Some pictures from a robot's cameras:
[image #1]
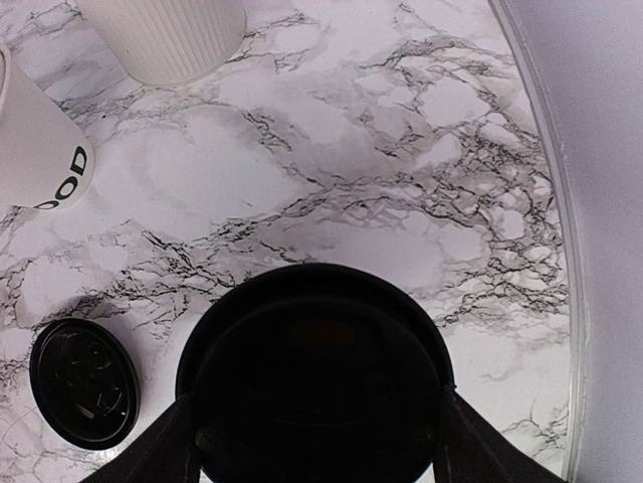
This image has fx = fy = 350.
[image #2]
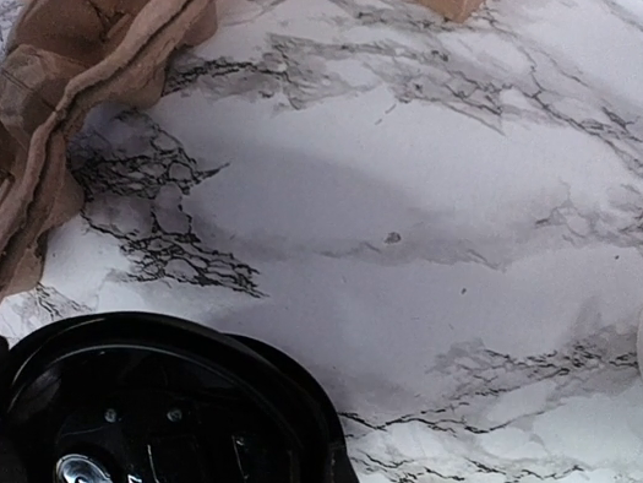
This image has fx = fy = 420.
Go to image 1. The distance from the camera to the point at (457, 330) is 8 in.
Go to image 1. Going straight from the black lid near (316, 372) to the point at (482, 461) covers 2 in.
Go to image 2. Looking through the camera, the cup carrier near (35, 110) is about 5 in away.
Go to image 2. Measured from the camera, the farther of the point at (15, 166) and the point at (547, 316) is the point at (15, 166).
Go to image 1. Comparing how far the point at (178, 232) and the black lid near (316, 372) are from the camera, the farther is the point at (178, 232).
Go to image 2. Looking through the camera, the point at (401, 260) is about 6 in away.
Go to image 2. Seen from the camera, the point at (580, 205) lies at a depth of 6 in.
